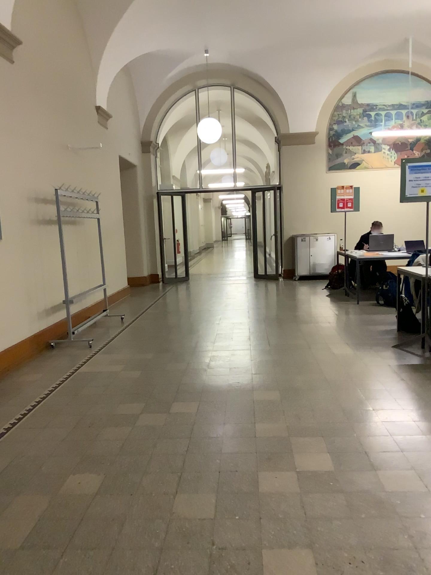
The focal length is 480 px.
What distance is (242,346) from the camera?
16.1 ft

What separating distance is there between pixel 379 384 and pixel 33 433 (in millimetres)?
2514

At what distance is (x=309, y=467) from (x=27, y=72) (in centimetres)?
471

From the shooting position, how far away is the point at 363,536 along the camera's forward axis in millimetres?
1936

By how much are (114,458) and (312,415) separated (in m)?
1.30

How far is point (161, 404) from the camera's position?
136 inches

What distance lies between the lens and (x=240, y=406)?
3.37m

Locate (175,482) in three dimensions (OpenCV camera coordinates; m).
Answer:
(-0.20, 1.01, 2.40)

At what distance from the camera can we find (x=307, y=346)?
482 cm

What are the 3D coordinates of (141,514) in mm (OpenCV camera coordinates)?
(-329, 1050, 2146)

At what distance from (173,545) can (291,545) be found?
1.57 feet

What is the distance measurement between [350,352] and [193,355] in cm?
151

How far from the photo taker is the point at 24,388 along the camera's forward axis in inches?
155

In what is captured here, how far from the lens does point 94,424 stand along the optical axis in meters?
3.15

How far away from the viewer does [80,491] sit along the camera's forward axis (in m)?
2.35

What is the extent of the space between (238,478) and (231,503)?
8.7 inches

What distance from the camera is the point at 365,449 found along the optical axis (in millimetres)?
2660

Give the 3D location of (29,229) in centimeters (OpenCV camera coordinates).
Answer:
(-193, -54, 496)
